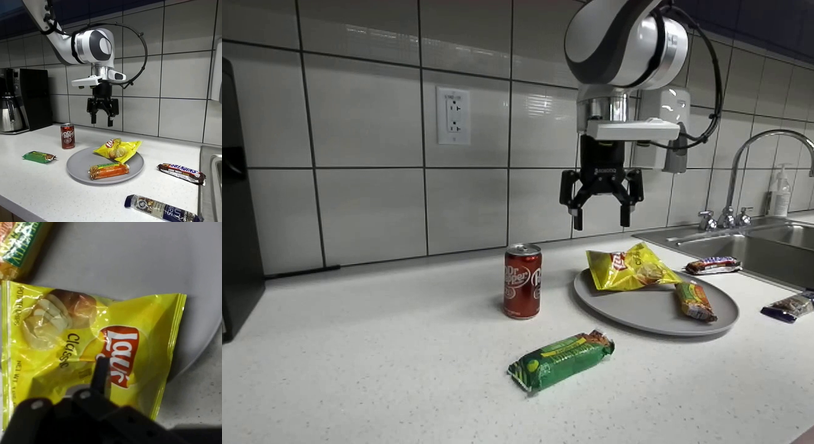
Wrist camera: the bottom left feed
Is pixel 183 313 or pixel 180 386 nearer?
pixel 183 313

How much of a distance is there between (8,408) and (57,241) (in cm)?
15.7

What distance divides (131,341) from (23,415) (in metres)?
0.134

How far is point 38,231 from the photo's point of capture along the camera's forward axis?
23.6 cm

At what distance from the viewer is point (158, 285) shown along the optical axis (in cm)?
25.9

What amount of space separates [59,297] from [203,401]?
0.602ft

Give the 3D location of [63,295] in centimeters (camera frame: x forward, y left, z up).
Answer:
(24.9, 4.3, 3.4)

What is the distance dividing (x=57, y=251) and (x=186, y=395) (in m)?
0.196

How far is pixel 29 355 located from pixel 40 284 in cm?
7.5

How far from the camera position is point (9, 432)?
9.3 cm

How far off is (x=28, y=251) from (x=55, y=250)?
0.029m

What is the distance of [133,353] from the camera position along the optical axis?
0.725 ft

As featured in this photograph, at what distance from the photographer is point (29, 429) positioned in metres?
0.093

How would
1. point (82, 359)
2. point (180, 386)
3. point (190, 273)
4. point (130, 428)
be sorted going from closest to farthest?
point (130, 428), point (82, 359), point (190, 273), point (180, 386)

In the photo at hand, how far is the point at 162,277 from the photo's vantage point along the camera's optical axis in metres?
0.257

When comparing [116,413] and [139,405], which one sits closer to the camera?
[116,413]

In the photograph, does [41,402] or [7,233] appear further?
[7,233]

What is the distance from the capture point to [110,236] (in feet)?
0.833

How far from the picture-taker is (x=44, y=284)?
27.1 centimetres

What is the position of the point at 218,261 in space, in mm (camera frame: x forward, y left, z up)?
(242, -98, 65)

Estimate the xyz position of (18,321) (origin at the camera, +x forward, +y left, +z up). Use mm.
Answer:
(245, 80, 10)

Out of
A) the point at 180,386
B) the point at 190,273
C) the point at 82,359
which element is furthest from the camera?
the point at 180,386

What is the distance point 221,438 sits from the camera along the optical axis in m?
0.085
